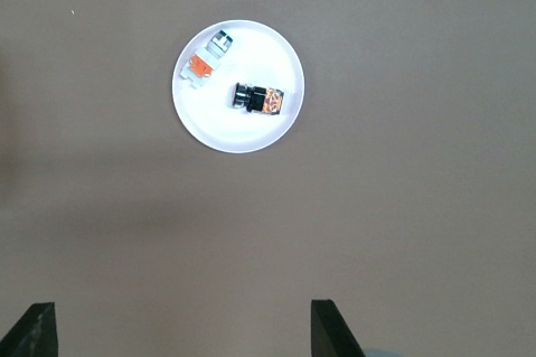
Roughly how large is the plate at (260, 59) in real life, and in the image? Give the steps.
Actual size ≈ 18.5 cm
Edge pixels: (238, 20), (238, 152)
Size in the image = 152 - 20 = 132 px
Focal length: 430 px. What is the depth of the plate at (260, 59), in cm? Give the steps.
Distance = focal length * actual size / size in the image = 430 * 18.5 / 132 = 60.3 cm
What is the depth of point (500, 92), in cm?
61.5
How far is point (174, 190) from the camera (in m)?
0.648
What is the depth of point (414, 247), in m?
0.651
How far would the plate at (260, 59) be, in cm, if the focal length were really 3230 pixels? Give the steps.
Distance = focal length * actual size / size in the image = 3230 * 18.5 / 132 = 452.7 cm
